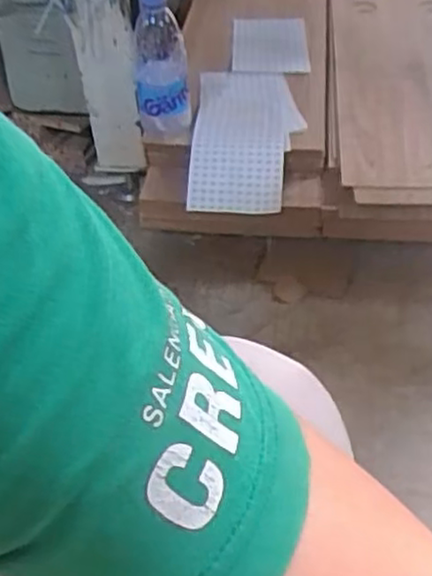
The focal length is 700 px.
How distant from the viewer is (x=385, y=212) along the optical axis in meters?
0.923

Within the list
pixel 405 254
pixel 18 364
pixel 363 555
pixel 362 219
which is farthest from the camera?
pixel 405 254

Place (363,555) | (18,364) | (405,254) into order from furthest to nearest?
1. (405,254)
2. (363,555)
3. (18,364)

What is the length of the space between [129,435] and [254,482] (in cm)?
3.9

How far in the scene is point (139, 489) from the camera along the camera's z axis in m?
0.168

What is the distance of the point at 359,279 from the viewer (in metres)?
1.011

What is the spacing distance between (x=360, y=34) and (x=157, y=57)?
448mm

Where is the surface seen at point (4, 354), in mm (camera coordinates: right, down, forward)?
(-46, 14, 155)

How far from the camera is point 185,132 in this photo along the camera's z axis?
0.985 metres

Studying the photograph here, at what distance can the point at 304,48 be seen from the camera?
1.183 m

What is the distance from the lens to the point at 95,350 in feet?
0.546

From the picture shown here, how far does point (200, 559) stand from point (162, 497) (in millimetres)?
20

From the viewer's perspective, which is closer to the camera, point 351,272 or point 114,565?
point 114,565

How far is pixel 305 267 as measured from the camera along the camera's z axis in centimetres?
103.3

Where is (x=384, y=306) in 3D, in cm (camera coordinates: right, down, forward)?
(23.4, 2.5, 96.7)

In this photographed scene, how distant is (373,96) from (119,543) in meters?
1.037

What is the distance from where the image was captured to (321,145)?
97.6 centimetres

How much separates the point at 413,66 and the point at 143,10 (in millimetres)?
475

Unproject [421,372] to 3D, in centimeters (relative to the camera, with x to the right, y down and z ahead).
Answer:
(25.6, 10.5, 86.9)

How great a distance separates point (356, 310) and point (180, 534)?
81.8 cm

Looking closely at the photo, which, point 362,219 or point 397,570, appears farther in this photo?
point 362,219

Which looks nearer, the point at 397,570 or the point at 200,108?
the point at 397,570

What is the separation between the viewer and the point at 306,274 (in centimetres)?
102.1
